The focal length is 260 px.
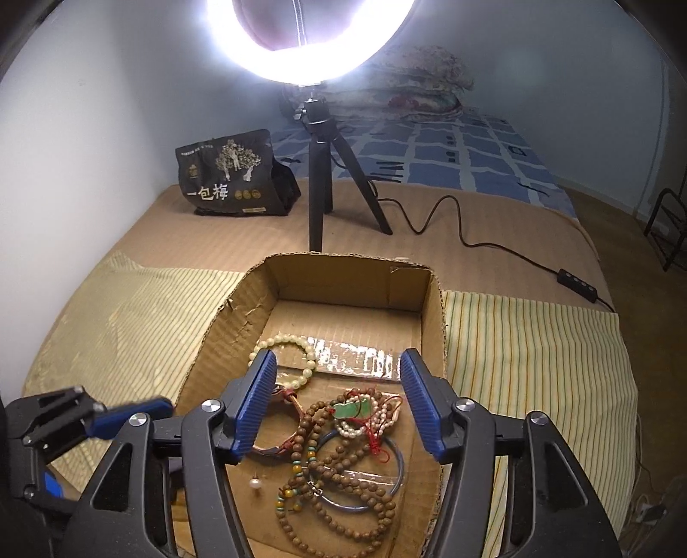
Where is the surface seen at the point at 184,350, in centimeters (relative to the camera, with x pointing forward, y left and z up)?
(25.5, 17.1, -7.3)

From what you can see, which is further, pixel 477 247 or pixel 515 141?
pixel 515 141

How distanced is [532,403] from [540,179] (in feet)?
1.884

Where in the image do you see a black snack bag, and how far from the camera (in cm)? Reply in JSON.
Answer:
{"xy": [233, 180], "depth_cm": 39.0}

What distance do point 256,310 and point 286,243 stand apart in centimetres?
14.4

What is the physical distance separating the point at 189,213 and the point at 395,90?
0.809 m

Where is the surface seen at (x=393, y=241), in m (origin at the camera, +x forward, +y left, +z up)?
(0.340, -0.074, 0.058)

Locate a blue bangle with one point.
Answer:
(400, 468)

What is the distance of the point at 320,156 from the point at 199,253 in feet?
0.822

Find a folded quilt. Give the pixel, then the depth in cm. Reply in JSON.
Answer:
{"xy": [421, 86], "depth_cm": 70.4}

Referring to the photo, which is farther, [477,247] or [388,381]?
[477,247]

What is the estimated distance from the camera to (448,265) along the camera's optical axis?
0.295 m

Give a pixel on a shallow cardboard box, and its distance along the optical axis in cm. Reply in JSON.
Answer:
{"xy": [352, 279], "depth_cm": 24.1}

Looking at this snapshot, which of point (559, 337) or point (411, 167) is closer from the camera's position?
point (559, 337)

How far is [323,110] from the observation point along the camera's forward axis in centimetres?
23.4

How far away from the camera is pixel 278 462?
16.5 cm

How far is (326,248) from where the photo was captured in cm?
34.8

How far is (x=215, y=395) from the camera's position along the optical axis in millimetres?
186

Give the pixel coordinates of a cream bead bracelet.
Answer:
(284, 340)

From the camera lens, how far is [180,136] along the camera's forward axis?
1.872 ft

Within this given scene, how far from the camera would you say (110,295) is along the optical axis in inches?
13.28

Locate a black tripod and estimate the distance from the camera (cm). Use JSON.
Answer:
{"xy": [319, 172], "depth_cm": 27.1}

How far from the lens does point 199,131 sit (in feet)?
2.042
